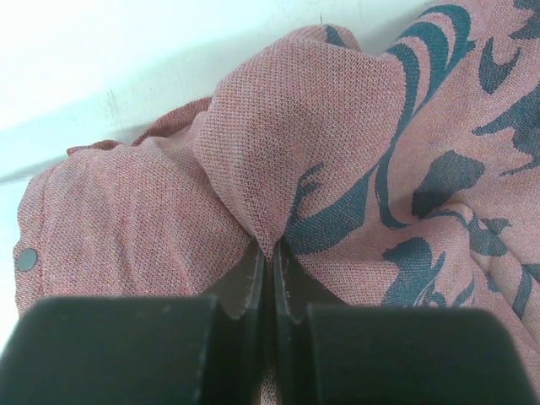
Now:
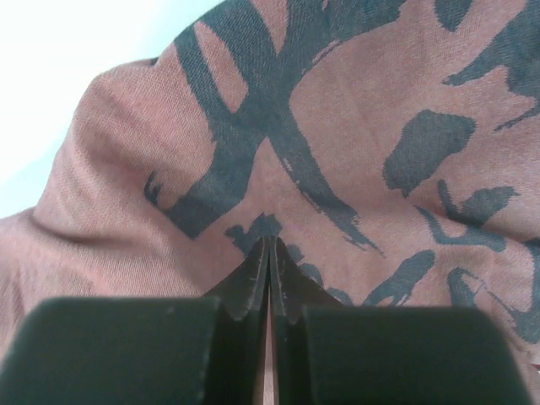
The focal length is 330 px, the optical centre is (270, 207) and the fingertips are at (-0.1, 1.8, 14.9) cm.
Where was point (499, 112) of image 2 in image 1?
[504, 162]
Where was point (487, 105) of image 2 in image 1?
[496, 154]
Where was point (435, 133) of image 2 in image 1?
[452, 170]
